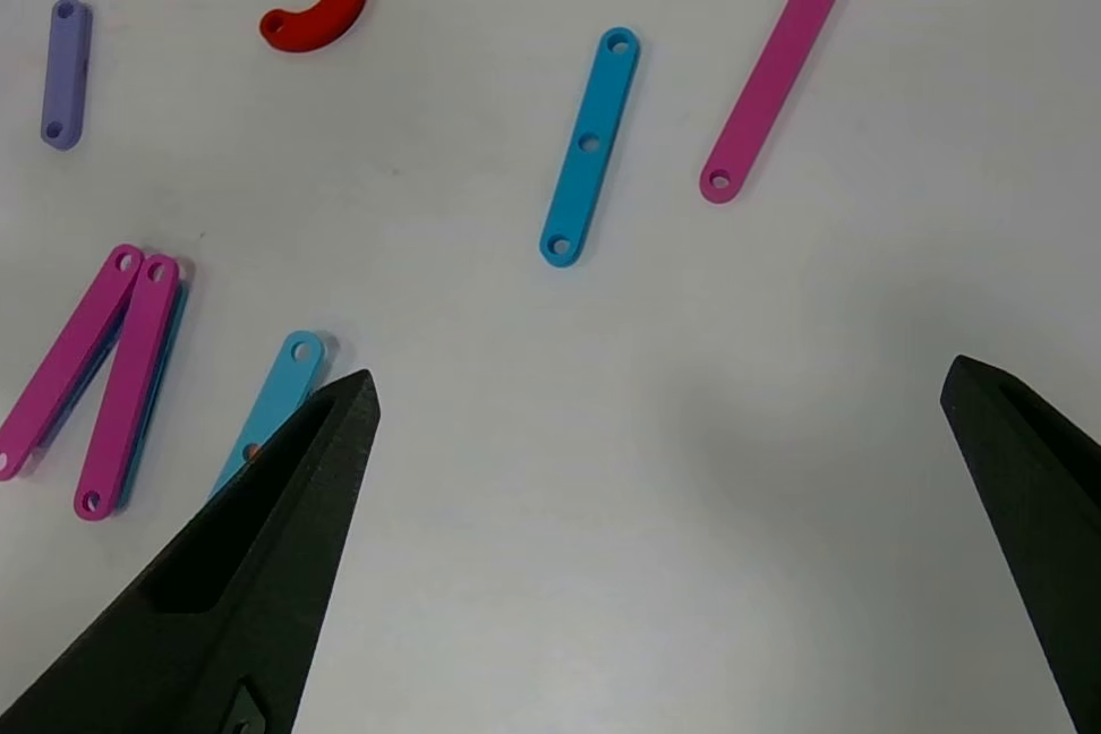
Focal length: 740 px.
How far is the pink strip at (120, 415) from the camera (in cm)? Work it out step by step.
Real size: about 12.8 cm
Endpoints: (91, 520), (165, 256)
Size in the image = sqrt((165 - 91)^2 + (520 - 256)^2) = 274 px
Distance from the camera = focal length * real size / size in the image = 740 * 12.8 / 274 = 34.6 cm
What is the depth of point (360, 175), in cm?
35.7
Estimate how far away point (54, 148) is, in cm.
39.2
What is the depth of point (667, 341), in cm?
31.7
